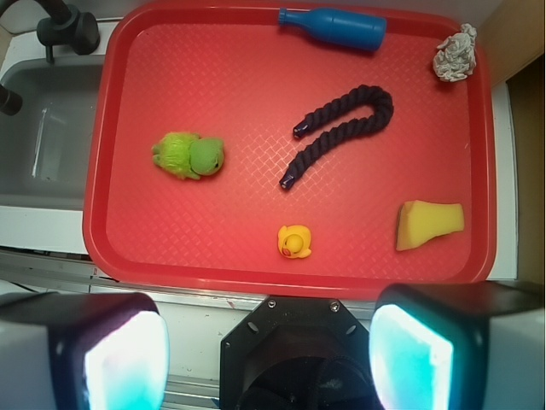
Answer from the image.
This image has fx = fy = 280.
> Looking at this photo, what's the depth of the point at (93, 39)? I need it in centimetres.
Approximately 31.2 centimetres
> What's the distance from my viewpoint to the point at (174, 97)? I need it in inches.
Approximately 11.9 inches
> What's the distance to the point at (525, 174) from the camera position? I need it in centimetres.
Approximately 27.6 centimetres
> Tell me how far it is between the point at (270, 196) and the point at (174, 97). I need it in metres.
Approximately 0.151 metres
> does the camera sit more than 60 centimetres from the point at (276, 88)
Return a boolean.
False
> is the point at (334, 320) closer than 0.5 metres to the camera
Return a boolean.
True
